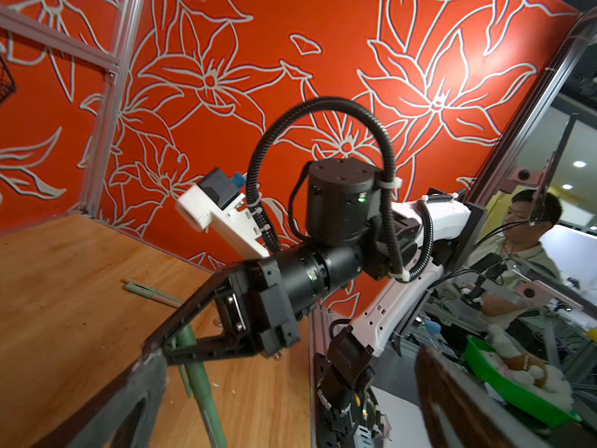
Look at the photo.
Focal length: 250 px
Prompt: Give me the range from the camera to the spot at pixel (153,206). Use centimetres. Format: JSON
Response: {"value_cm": 75}

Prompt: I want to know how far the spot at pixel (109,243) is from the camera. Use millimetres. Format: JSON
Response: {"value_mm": 622}

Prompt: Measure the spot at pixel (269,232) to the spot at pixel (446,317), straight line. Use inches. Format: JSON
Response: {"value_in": 51}

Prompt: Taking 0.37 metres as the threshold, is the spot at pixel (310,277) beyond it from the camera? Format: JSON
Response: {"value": false}

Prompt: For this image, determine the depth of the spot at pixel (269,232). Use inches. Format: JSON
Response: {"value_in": 9}

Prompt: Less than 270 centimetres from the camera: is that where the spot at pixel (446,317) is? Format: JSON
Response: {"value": true}

